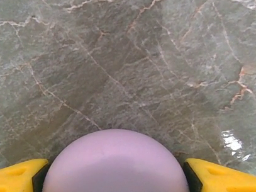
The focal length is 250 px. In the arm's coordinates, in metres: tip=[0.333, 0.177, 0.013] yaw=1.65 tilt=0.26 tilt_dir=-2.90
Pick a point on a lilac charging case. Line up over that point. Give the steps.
Lilac charging case: pixel (114, 168)
Where the gripper would land: (116, 170)
Error right in the picture ≈ 0.000 m
Error up in the picture ≈ 0.011 m
Picture right, in the arm's axes = (cos(yaw), sin(yaw)) = (cos(1.65), sin(1.65)) = (-0.079, 0.997)
Picture up, in the arm's axes = (-sin(yaw), cos(yaw)) = (-0.997, -0.079)
Move = error right × picture right + error up × picture up = 0.000 × (-0.079, 0.997) + 0.011 × (-0.997, -0.079) = (-0.011, -0.001) m
Goal = tip + move = (0.333, 0.177) + (-0.011, -0.001) = (0.322, 0.176) m
Length of the move = √((-0.011)² + (-0.001)²) = 0.011 m
Already lined up (within 0.02 m)? 0.011 < 0.02, so yes
